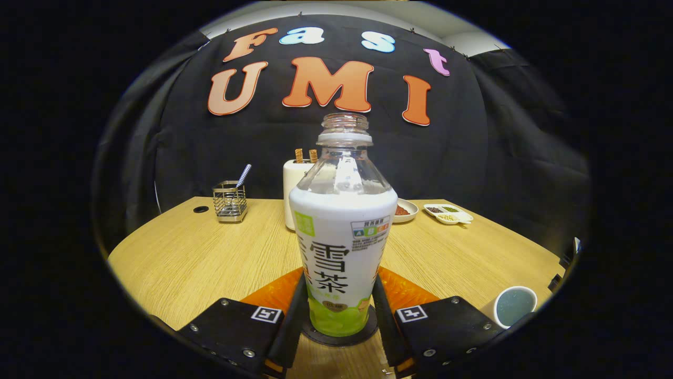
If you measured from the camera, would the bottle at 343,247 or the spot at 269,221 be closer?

the bottle at 343,247

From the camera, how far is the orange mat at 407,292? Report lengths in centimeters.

9.3 centimeters

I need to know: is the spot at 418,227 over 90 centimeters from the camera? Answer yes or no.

no

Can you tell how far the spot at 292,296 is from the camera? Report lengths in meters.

0.093 meters

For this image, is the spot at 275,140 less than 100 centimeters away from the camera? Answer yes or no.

yes

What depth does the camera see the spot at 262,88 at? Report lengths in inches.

20.2 inches

